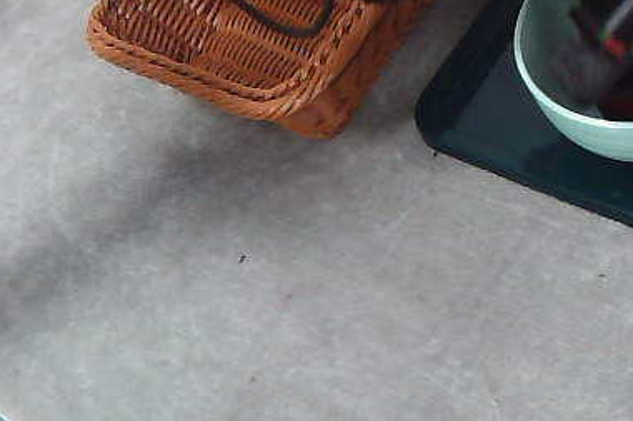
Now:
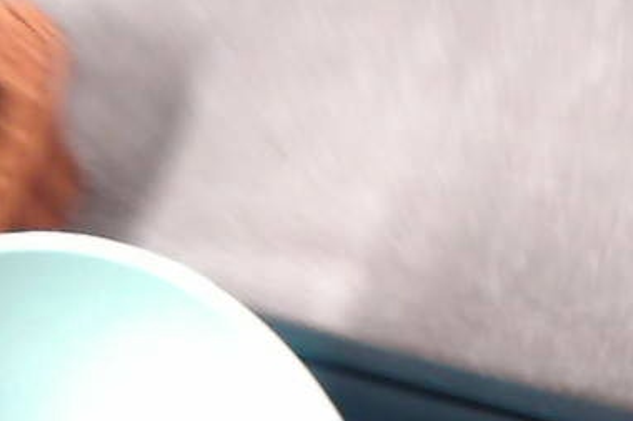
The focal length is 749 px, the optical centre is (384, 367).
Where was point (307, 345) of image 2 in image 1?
out of view
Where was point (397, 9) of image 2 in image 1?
out of view
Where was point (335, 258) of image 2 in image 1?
out of view
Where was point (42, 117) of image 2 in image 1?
out of view
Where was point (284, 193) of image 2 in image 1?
out of view
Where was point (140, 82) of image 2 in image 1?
out of view
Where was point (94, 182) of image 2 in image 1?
out of view
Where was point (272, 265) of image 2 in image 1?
out of view
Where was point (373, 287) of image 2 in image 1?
out of view
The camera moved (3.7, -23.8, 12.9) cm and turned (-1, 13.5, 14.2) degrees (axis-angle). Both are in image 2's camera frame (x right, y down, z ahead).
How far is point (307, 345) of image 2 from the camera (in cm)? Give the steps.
Match in image 1: out of view, so can't triangulate
Depth by eye ≈ 27.8 cm
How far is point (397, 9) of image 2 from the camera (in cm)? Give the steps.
Match in image 1: out of view, so can't triangulate
Depth by eye ≈ 31.6 cm
